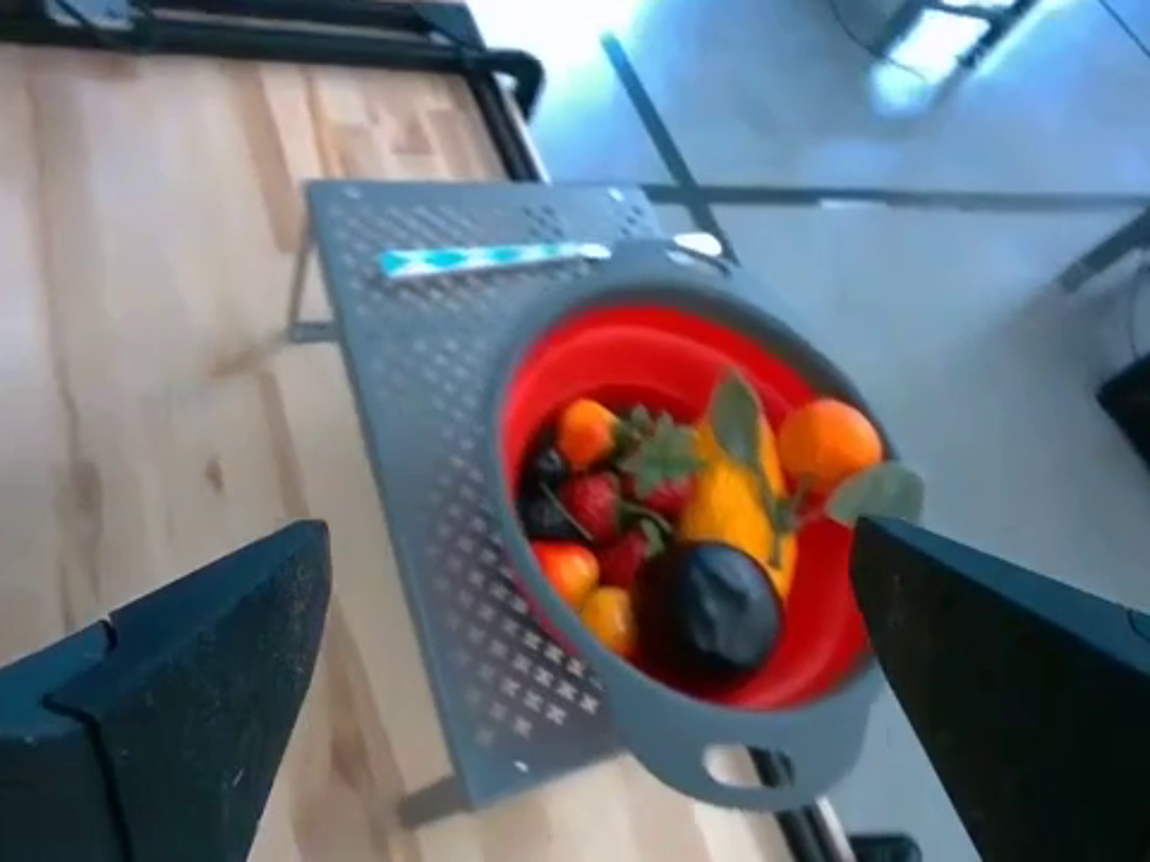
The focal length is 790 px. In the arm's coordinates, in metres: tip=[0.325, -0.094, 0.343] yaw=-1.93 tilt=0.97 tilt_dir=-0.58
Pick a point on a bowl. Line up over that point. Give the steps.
Bowl: at (698, 518)
Spot straight below the gripper: (350, 826)
Gap right in the image ≈ 0.115 m
Gap up in the image ≈ 0.105 m
Image right, in the arm's axes = (cos(yaw), sin(yaw)) = (cos(-1.93), sin(-1.93)) = (-0.352, -0.936)
Image up, in the arm's axes = (-sin(yaw), cos(yaw)) = (0.936, -0.352)
Move = gap right × image right + gap up × image up = 0.115 × (-0.352, -0.936) + 0.105 × (0.936, -0.352) = (0.058, -0.145) m
Target = tip + move = (0.325, -0.094) + (0.058, -0.145) = (0.383, -0.239) m
Distance to move = √(0.058² + (-0.145)²) = 0.156 m
Lined up before moving (within 0.02 m)? 0.156 ≥ 0.02, so no
